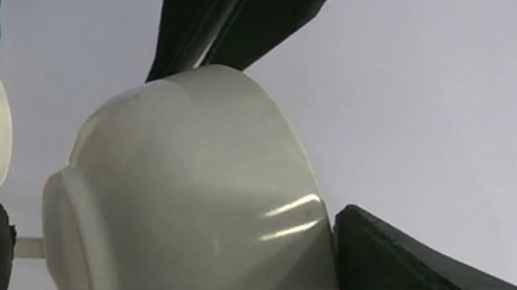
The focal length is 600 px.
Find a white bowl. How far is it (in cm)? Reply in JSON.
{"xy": [188, 244], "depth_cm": 12.8}
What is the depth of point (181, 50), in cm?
20.5
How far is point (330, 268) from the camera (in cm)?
13.5
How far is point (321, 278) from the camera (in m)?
0.133
